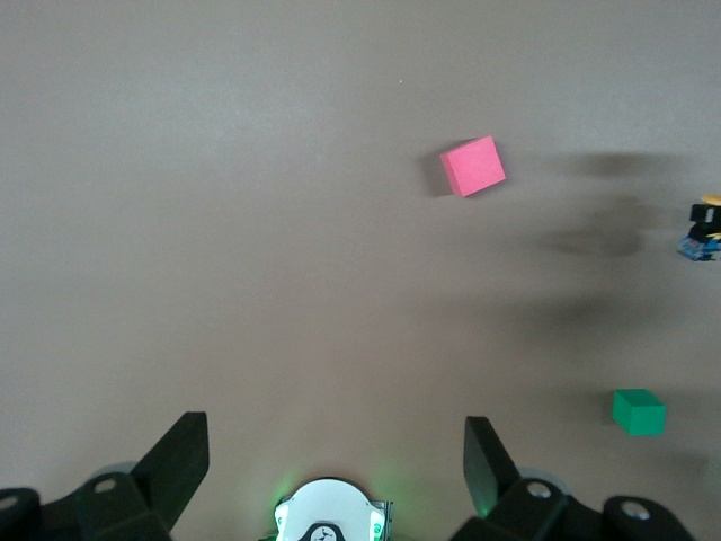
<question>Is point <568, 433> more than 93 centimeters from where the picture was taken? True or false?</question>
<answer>false</answer>
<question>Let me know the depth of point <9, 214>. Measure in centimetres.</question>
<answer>65.0 centimeters</answer>
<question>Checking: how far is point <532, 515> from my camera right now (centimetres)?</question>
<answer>9.5 centimeters</answer>
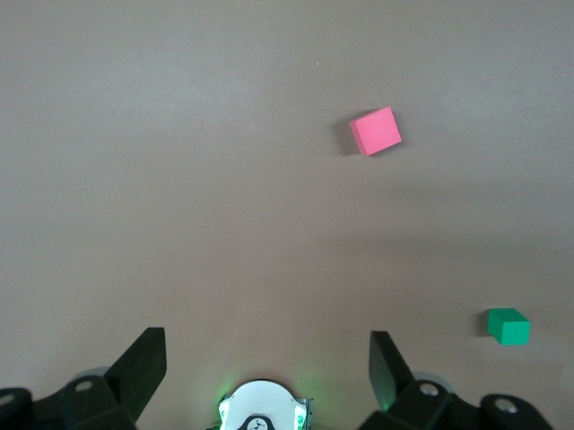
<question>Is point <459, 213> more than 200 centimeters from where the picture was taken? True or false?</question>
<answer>false</answer>
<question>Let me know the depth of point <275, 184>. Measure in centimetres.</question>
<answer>64.2 centimeters</answer>
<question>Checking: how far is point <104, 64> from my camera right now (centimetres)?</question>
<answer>59.8 centimeters</answer>
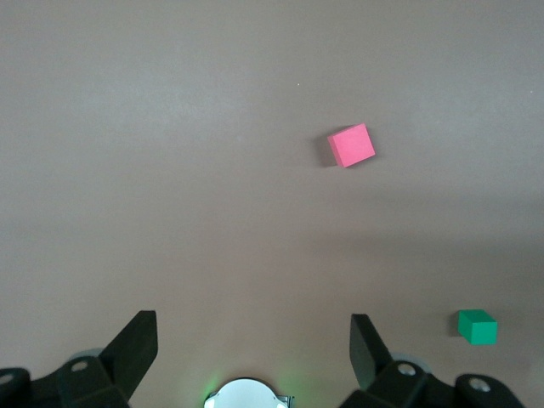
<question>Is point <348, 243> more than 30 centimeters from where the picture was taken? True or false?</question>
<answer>true</answer>
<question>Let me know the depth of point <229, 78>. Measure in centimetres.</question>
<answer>61.7 centimeters</answer>
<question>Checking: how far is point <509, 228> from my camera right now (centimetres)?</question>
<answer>66.2 centimeters</answer>
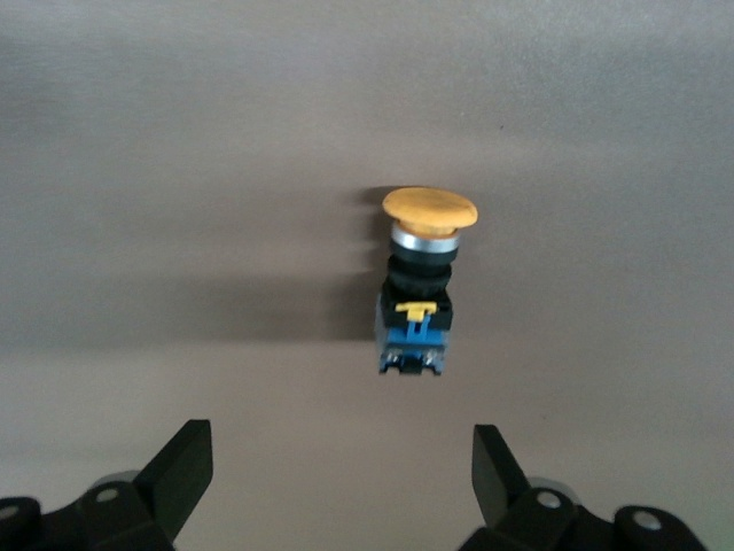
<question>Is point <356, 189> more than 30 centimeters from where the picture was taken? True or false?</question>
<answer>false</answer>
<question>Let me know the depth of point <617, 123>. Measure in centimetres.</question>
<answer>18.9 centimeters</answer>
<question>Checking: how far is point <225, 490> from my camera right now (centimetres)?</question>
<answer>28.8 centimeters</answer>
